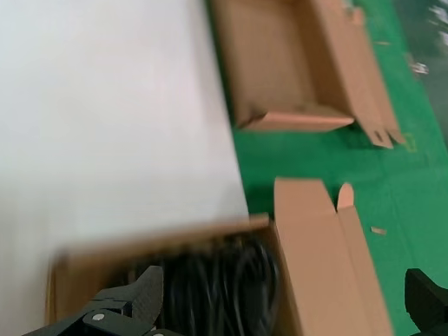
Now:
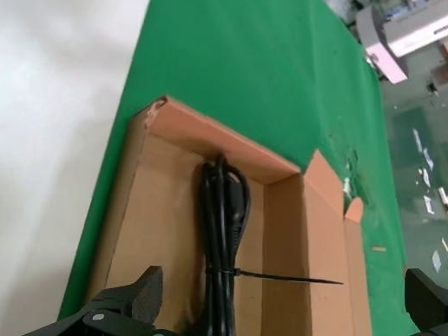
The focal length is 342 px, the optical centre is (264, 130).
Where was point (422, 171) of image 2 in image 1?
[440, 11]
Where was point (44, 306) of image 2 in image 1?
[207, 57]
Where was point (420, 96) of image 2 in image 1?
out of view
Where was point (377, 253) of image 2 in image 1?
[382, 46]
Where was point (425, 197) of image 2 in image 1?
[446, 35]
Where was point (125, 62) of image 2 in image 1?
out of view
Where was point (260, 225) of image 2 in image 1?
[294, 27]
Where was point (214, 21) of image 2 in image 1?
out of view
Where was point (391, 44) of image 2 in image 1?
out of view
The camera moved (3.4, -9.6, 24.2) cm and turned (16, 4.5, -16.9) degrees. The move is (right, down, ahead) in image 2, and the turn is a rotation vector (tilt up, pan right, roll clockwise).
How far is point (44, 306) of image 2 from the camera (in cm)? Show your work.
Same point in image 1: (207, 57)
Lens distortion: small
Without the rotation = (207, 57) rotated by (-16, -4.5, 16.9) degrees = (191, 135)
Disparity in y = 135 - 306 = -171 px
Pixels from centre = 135 - 130 = 5 px
Depth = (focal length * move down - pixels from centre * move ahead) / disparity = (342 * (-9.6) - 5 * 24.2) / (-171) = (-3283.2 - 121) / (-171) = -3404.2 / (-171) = 19.9 cm
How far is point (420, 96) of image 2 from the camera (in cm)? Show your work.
Same point in image 1: out of view, so can't triangulate
Estimated depth ~ 406.8 cm
